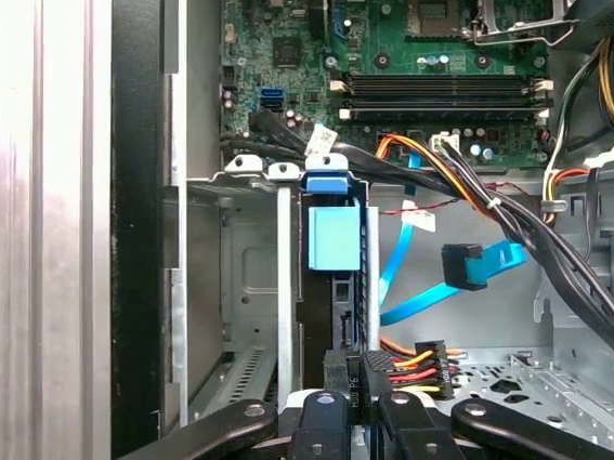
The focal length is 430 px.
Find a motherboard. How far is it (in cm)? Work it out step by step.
Position in the image: (348, 35)
Opposite edges: (223, 54), (547, 54)
Size in pixels = 547 - 223 = 324 px
Actual size: about 24.3 cm
Distance from the camera = focal length * actual size / size in pixels = 430 * 24.3 / 324 = 32.2 cm
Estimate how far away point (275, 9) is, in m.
0.320
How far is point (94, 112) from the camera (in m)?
0.338
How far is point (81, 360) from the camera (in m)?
0.331
